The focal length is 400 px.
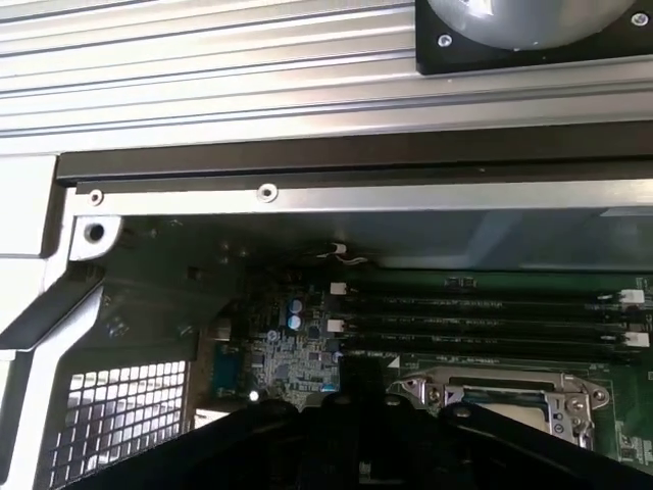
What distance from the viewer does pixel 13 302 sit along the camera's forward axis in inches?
4.38

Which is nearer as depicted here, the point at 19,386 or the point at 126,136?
the point at 19,386

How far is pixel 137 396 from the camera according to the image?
17.7 centimetres

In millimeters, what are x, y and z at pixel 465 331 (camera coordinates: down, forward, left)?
(45, 221, -76)

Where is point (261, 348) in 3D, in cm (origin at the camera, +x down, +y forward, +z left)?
(6.0, 24.5, 4.0)

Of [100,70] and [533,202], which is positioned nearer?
[533,202]

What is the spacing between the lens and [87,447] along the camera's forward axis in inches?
5.88

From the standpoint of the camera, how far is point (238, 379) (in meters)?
0.243

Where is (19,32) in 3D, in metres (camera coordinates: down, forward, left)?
(-0.205, 0.377, 0.290)

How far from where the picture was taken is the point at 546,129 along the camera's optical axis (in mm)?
86

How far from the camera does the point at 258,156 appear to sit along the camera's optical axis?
10.0cm

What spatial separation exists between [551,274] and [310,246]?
133 millimetres

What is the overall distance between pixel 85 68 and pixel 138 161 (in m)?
0.322

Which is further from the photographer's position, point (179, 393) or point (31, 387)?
point (179, 393)

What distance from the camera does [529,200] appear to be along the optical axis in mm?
86

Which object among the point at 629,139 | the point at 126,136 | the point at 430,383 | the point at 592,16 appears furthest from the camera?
the point at 126,136

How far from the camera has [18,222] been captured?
11.1 centimetres

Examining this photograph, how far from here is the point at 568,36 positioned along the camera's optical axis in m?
0.254

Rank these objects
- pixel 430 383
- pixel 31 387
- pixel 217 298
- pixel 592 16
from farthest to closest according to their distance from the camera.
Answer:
1. pixel 592 16
2. pixel 430 383
3. pixel 217 298
4. pixel 31 387

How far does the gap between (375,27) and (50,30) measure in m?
0.303

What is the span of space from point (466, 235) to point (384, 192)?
0.092m

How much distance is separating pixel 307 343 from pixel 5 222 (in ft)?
0.533

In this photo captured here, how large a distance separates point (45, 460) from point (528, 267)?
221mm
